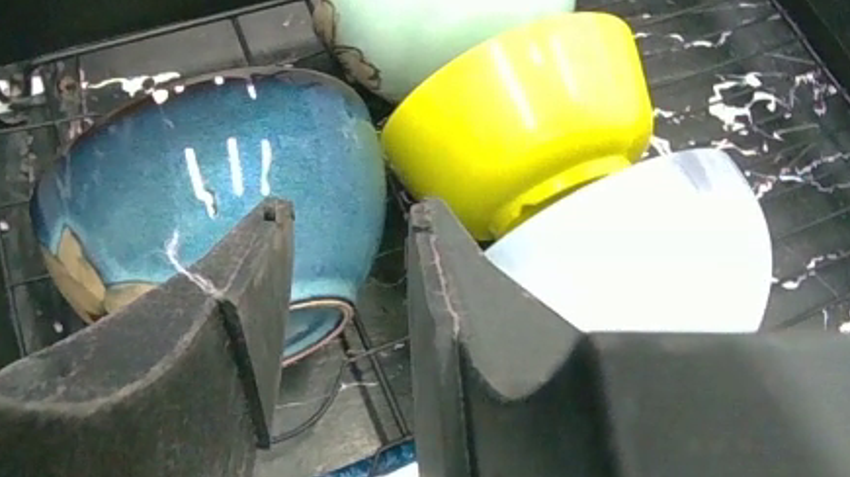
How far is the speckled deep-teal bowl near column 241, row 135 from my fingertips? 4.3 in
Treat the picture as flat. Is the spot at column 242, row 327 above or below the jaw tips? below
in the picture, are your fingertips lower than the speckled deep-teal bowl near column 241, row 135 yes
